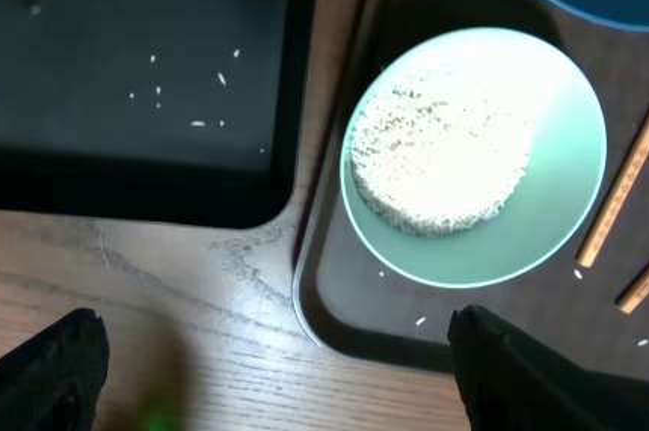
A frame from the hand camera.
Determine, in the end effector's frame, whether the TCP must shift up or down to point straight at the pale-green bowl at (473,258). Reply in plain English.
In the gripper's frame, pointing straight at the pale-green bowl at (473,258) requires the gripper to move down.
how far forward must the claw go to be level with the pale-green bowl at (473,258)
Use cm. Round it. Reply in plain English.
Moving straight along its axis, the tool tip reaches the level of the pale-green bowl at (473,258) after 13 cm.
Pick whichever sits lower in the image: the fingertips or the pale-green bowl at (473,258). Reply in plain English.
The fingertips are lower in the image.
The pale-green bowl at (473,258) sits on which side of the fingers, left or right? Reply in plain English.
With the gripper as reference, the pale-green bowl at (473,258) sits to the right.
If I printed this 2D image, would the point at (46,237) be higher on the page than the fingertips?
Yes.
